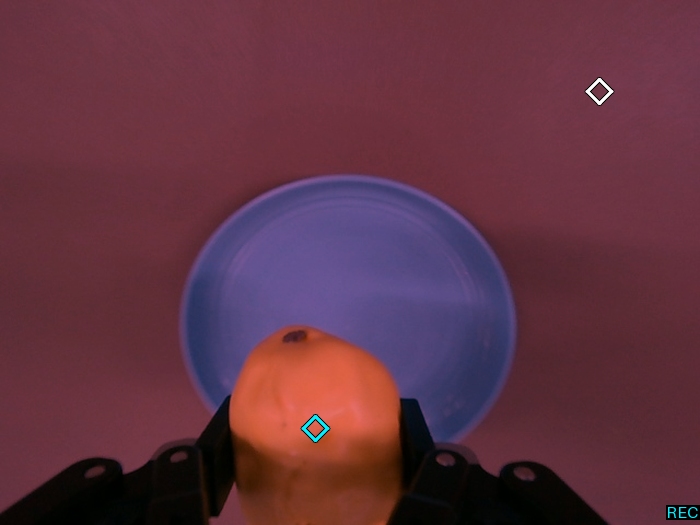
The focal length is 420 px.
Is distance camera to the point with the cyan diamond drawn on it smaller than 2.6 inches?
No
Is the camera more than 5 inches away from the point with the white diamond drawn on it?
Yes
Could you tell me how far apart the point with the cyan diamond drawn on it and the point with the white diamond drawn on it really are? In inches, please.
Roughly 9.0 inches
